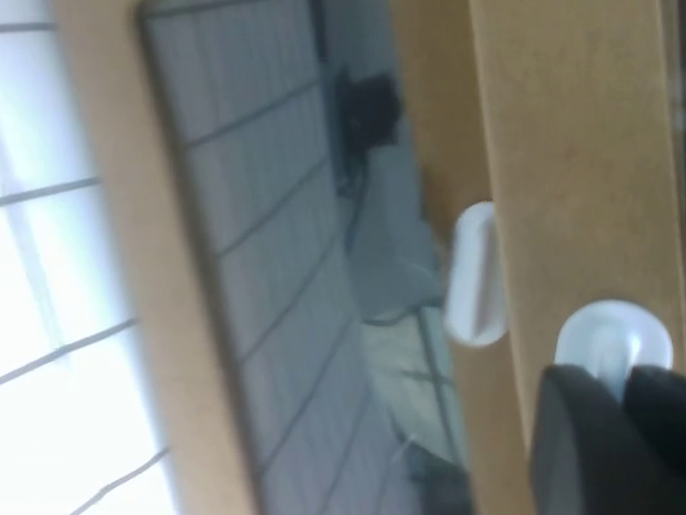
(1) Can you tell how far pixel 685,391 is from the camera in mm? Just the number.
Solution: 99
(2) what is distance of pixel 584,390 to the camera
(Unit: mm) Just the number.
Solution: 97
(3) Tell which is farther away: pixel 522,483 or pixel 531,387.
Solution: pixel 522,483
